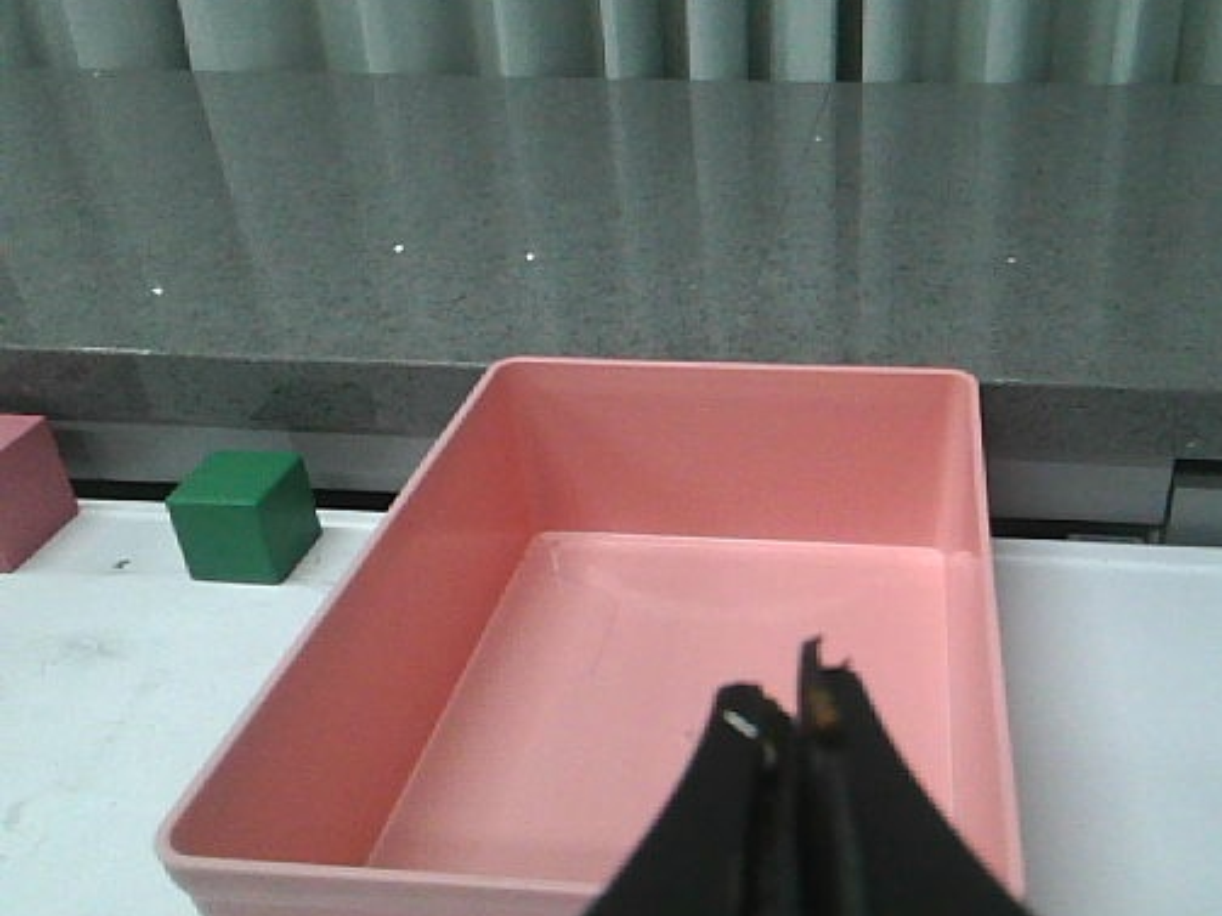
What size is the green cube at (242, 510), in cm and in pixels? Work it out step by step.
Actual size ≈ 6.6 cm
Edges: (242, 453), (242, 581)
Size in pixels = 581 − 453 = 128 px
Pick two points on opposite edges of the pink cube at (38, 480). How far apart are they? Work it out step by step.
Actual size ≈ 7.0 cm
Edges: (38, 416), (38, 547)
Size in pixels = 547 − 416 = 131 px
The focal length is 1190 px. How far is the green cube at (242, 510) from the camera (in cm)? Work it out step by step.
Distance = focal length × actual size / size in pixels = 1190 × 6.6 / 128 = 61.4 cm
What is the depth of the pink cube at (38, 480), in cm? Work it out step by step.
Distance = focal length × actual size / size in pixels = 1190 × 7.0 / 131 = 63.6 cm
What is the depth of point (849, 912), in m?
0.075
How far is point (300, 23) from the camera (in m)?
1.224
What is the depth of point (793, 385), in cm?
58.0
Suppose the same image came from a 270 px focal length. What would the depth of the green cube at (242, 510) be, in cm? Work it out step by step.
Distance = focal length × actual size / size in pixels = 270 × 6.6 / 128 = 13.9 cm
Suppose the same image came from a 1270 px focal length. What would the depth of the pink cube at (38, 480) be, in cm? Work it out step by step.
Distance = focal length × actual size / size in pixels = 1270 × 7.0 / 131 = 67.9 cm
